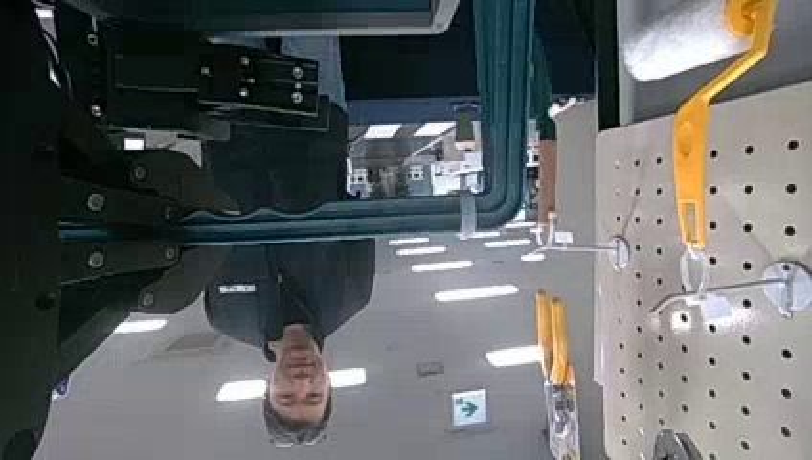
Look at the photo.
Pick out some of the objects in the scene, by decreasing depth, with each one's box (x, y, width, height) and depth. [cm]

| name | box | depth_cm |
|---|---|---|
| ceiling light | [412, 261, 61, 11] | 468.2 |
| ceiling light | [435, 286, 84, 17] | 432.3 |
| ceiling light | [486, 345, 56, 23] | 366.6 |
| ceiling light | [216, 380, 52, 22] | 350.1 |
| ceiling light | [329, 368, 37, 21] | 349.6 |
| metal pegboard hook | [527, 218, 105, 54] | 45.0 |
| beige pegboard | [596, 82, 216, 378] | 32.6 |
| metal pegboard hook | [649, 261, 163, 57] | 28.0 |
| yellow handled tool | [674, 0, 104, 249] | 21.9 |

